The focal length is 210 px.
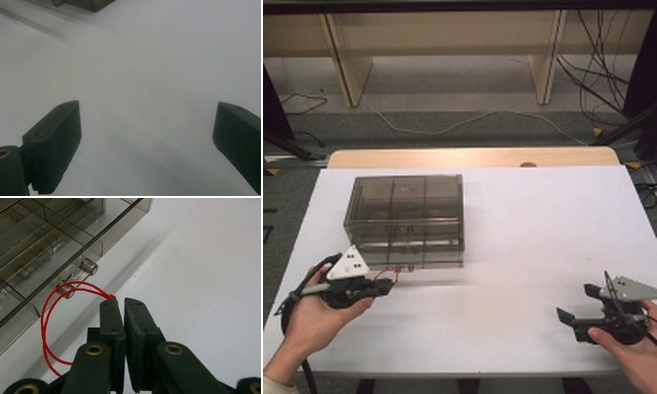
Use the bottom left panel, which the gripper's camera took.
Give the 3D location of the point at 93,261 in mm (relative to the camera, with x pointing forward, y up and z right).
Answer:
(156, 25, -28)

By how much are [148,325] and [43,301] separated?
0.282 feet

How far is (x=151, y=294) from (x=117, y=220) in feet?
0.256

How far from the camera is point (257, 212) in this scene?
0.294m

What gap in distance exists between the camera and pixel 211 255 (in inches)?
9.67

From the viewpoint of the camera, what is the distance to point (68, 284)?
0.467 feet

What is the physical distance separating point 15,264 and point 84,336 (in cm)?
9.3

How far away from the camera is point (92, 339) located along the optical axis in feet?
0.283

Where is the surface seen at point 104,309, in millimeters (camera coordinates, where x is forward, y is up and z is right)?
(95, -6, -12)

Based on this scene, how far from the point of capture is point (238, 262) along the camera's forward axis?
0.799 ft

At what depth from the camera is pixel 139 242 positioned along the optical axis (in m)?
0.243

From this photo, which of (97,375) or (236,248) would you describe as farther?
(236,248)

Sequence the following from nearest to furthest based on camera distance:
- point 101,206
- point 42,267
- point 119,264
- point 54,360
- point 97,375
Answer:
point 97,375, point 54,360, point 42,267, point 119,264, point 101,206

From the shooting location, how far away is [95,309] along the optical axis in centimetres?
19.3

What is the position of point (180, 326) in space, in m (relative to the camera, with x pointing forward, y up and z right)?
(0.195, -0.027, 0.044)

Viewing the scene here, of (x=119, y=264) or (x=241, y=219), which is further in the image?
(x=241, y=219)

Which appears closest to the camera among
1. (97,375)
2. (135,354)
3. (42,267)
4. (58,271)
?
(97,375)

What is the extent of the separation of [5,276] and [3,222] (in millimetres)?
53

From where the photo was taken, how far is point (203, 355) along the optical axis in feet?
0.604

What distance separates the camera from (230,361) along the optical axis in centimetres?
18.5

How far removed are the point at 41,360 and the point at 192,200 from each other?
26.9 cm

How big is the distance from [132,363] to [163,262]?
0.163 metres

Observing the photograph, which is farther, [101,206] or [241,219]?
[241,219]
